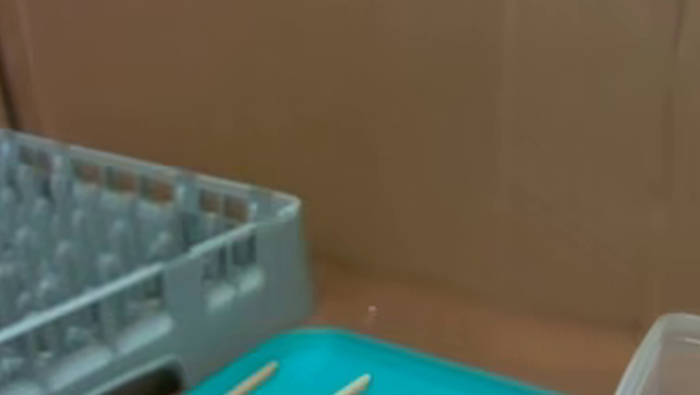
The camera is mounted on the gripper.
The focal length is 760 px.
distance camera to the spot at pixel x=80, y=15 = 95.6 cm
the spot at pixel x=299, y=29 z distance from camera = 77.1 cm
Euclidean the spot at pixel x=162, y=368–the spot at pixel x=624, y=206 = 39.3 cm
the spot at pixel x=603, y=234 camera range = 64.2 cm
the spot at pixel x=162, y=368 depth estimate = 58.1 cm
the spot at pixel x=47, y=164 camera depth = 89.4 cm
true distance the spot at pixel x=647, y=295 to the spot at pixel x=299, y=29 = 41.6 cm
